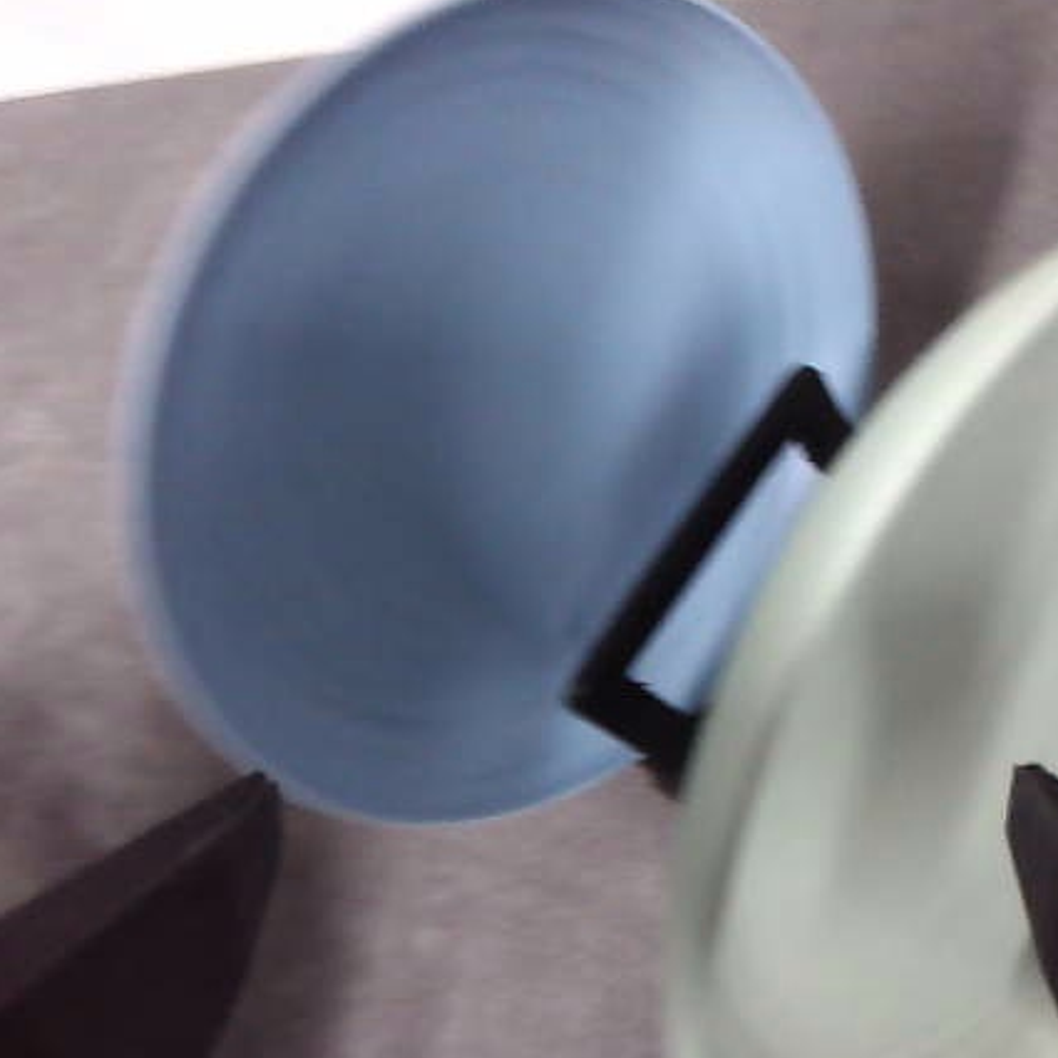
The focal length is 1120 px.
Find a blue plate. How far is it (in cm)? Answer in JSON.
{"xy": [480, 304], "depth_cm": 26.1}
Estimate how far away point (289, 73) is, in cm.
52.6
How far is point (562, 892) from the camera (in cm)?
33.0
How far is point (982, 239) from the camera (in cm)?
35.9
